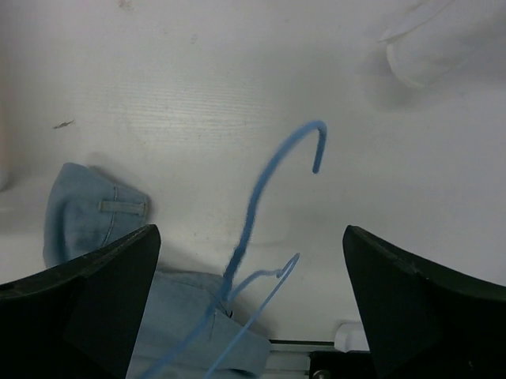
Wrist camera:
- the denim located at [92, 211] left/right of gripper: Left
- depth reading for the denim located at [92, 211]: 36.0 cm
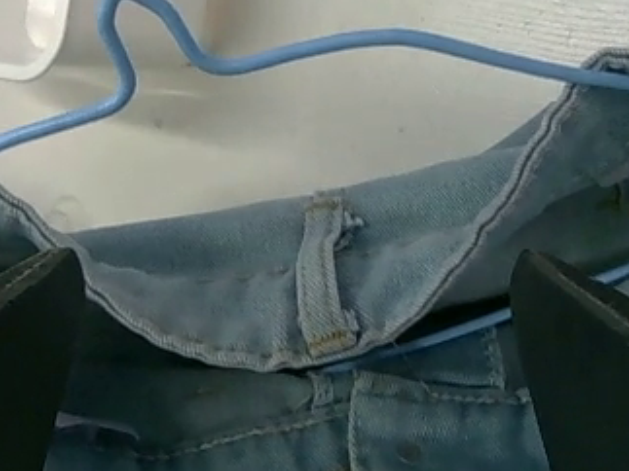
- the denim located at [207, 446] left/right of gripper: Left
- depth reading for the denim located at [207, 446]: 22.2 cm
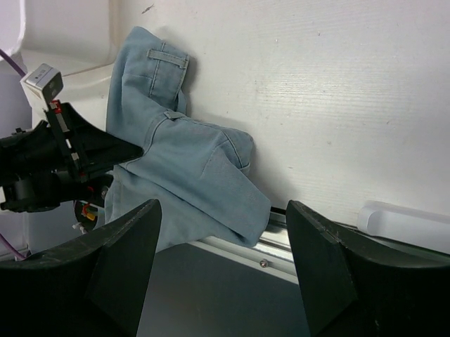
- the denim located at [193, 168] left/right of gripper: Left
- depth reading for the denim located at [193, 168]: 34.4 cm
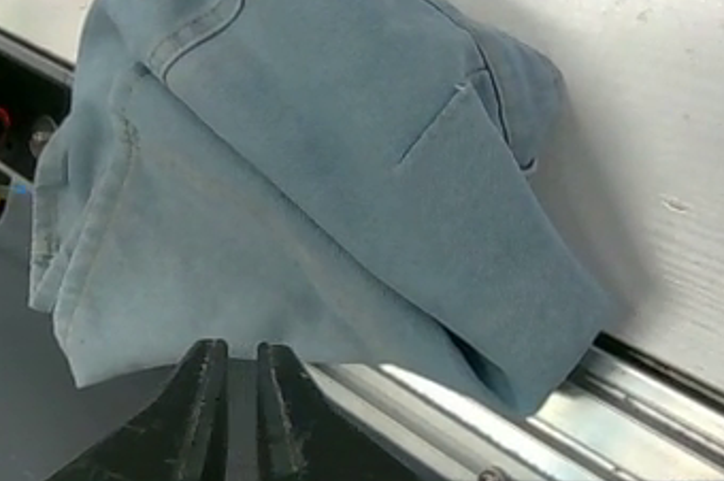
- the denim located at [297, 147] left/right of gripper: Right
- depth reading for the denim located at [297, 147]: 34.5 cm
